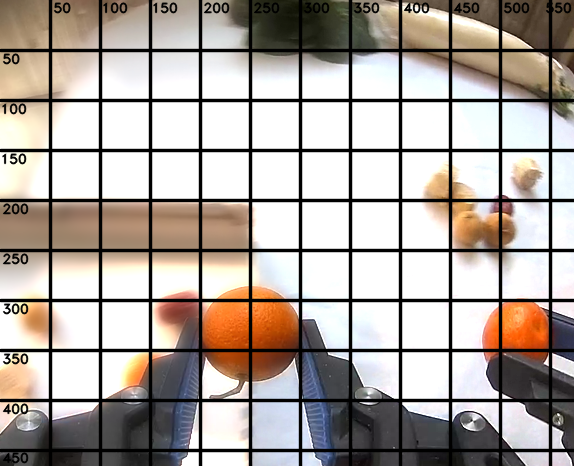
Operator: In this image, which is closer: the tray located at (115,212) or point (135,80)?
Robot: the tray located at (115,212)
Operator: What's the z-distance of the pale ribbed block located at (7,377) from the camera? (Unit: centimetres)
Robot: about 13.8cm
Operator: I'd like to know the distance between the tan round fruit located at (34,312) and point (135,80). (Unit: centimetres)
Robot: about 25.9cm
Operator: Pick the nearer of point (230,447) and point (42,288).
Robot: point (230,447)
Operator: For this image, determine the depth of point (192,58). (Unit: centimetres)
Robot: about 34.6cm
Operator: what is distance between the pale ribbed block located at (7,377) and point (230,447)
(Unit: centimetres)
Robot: about 13.1cm
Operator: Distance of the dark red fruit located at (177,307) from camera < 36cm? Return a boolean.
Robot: true
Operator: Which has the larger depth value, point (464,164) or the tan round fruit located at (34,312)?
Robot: point (464,164)
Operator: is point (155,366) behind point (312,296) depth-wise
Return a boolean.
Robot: false
